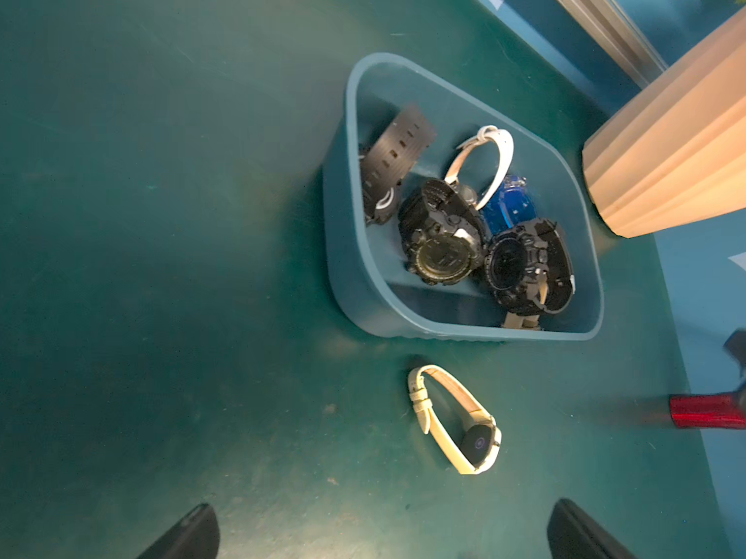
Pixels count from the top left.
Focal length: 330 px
lateral and vertical fingertip move to the blue-grey storage box at [391, 304] (m; positive means right and down) = (+0.003, -0.018)
fingertips → the cream-strapped watch at [473, 456] (m) = 0.152
